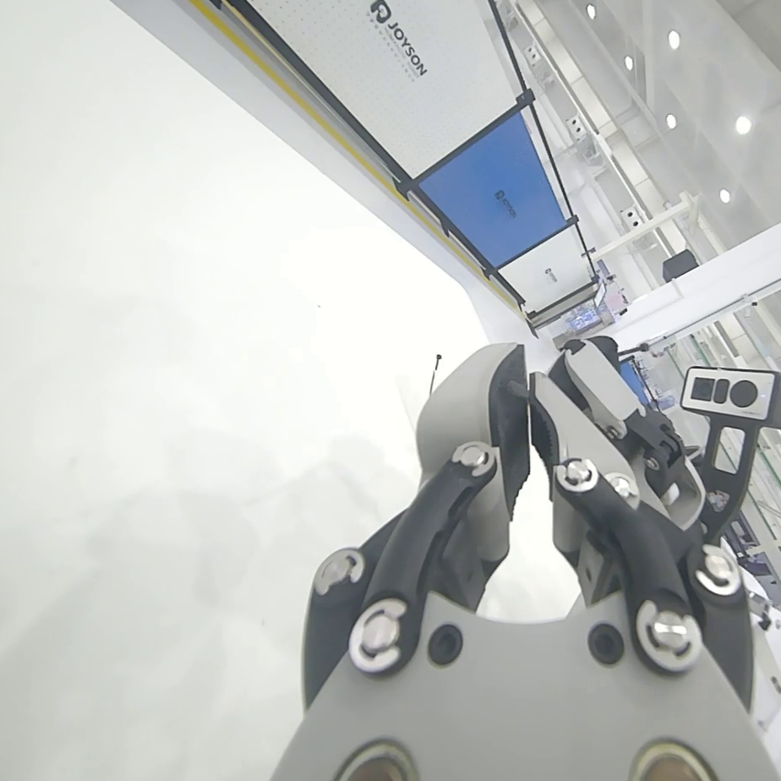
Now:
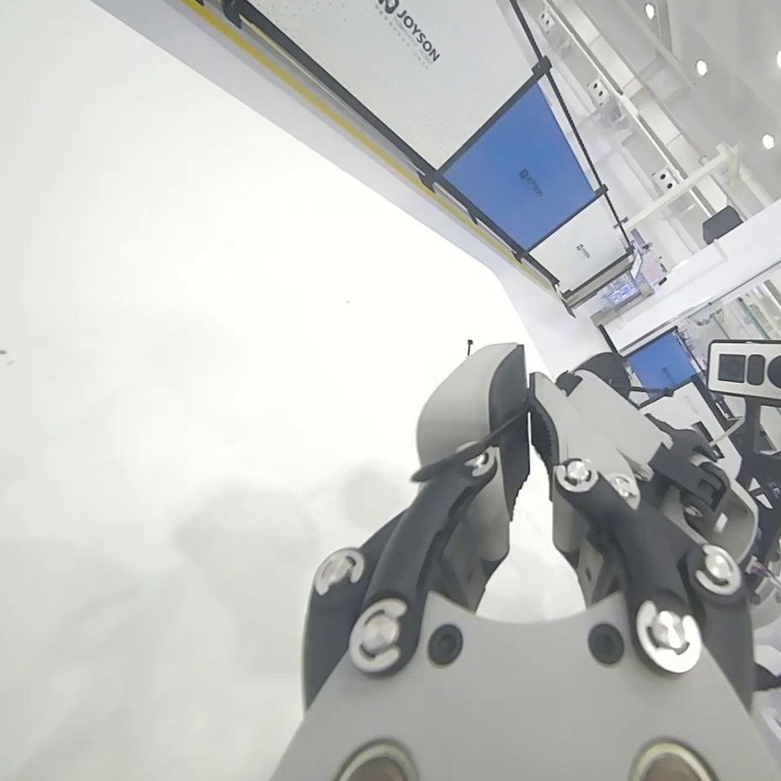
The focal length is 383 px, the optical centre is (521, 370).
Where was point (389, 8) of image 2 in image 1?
[380, 18]
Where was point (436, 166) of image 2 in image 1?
[413, 175]
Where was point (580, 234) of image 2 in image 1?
[549, 258]
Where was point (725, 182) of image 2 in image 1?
[685, 227]
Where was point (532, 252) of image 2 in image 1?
[501, 270]
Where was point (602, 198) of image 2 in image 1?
[572, 227]
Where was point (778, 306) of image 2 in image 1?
[725, 346]
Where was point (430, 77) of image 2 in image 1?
[415, 90]
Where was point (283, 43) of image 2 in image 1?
[267, 33]
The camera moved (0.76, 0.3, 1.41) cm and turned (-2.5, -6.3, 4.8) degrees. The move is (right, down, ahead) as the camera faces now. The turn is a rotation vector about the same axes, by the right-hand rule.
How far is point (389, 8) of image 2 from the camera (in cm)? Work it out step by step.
Match in image 1: (380, 18)
Lens distortion: small
Without the rotation = (380, 18) rotated by (2.5, 6.3, -4.8) degrees = (392, 12)
Parallax in y = 12 - 8 = 4 px, too small to triangulate
Estimated depth: about 153.8 cm
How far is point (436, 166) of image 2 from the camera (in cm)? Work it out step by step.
Match in image 1: (413, 175)
Lens distortion: small
Without the rotation = (413, 175) rotated by (2.5, 6.3, -4.8) degrees = (439, 167)
Parallax in x = 439 - 436 = 3 px, too small to triangulate
Estimated depth: about 229.4 cm
